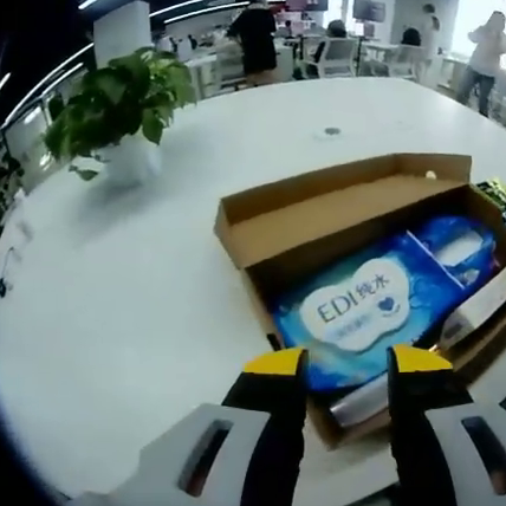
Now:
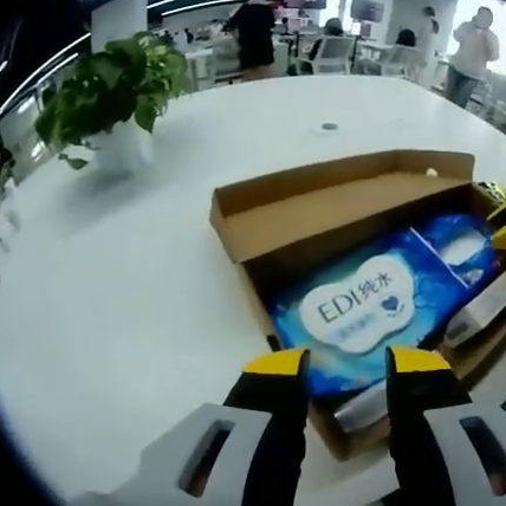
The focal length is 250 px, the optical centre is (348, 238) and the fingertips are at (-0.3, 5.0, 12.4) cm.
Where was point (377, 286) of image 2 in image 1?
[374, 288]
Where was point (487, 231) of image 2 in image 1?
[486, 230]
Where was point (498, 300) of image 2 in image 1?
[493, 301]
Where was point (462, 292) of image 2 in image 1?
[458, 293]
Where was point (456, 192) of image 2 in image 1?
[453, 194]
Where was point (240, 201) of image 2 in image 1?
[245, 209]
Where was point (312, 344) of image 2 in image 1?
[311, 343]
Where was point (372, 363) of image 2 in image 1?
[369, 361]
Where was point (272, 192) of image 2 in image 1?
[274, 199]
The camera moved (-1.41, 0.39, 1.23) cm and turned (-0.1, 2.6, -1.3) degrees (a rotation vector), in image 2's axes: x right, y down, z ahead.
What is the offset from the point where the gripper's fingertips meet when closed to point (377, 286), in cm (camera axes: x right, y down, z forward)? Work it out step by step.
In image 1: (374, 288)
Lens distortion: small
With the camera's turn undone = (374, 288) rotated by (0.1, -2.6, 1.3) degrees = (361, 288)
Shift in x = 361 - 377 = -16 px
Pixels from centre = 361 - 348 = 13 px
Depth = (focal length · move right - pixels from centre · move ahead) / shift = (250 · (-1.41) - 13 · 1.23) / (-16) = (-352.5 - 15.99) / (-16) = -368.49 / (-16) = 23.0 cm
Right of the camera = (x - centre x) · depth / focal length = (377 - 348) · 23.0 / 250 = 2.7 cm
Down from the camera = (y - centre y) · depth / focal length = (286 - 238) · 23.0 / 250 = 4.4 cm
Offset = (right, down, depth) - fingertips = (2.7, 4.4, 23.0) - (-0.3, 5.0, 12.4) = (3.0, -0.6, 10.6) cm
Between the fingers? no
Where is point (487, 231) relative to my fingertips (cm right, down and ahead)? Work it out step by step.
In image 1: (486, 230)
Lens distortion: too large to triangulate
Depth ≈ 29.0 cm
Right of the camera ≈ 18.1 cm
Down from the camera ≈ -0.9 cm
Offset = (right, down, depth) - fingertips = (18.1, -0.9, 29.0) - (-0.3, 5.0, 12.4) = (18.4, -5.9, 16.6) cm
Between the fingers? no
